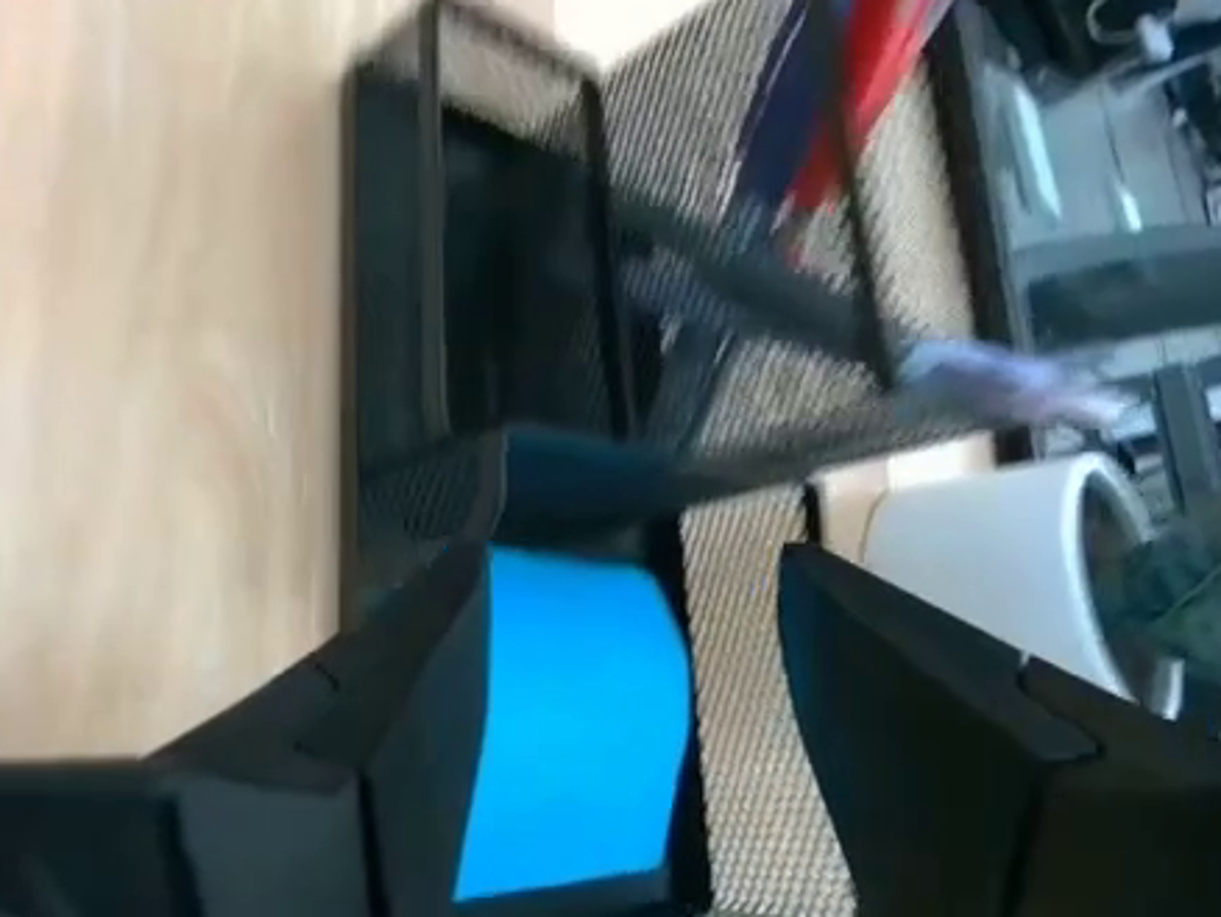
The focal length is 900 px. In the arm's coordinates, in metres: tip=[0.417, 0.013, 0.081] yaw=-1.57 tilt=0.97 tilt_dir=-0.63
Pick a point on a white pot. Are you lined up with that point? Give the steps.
White pot: pixel (974, 539)
Going straight down, the gripper lands at: (269, 648)
Gap right in the picture ≈ 0.224 m
Gap up in the picture ≈ 0.051 m
Picture right, in the arm's axes = (cos(yaw), sin(yaw)) = (cos(-1.57), sin(-1.57)) = (0.001, -1.000)
Picture up, in the arm's axes = (-sin(yaw), cos(yaw)) = (1.000, 0.001)
Move = gap right × picture right + gap up × picture up = 0.224 × (0.001, -1.000) + 0.051 × (1.000, 0.001) = (0.051, -0.224) m
Goal = tip + move = (0.417, 0.013) + (0.051, -0.224) = (0.468, -0.211) m
Length of the move = √(0.051² + (-0.224)²) = 0.230 m
Lined up (within 0.02 m)? 0.230 ≥ 0.02, so no
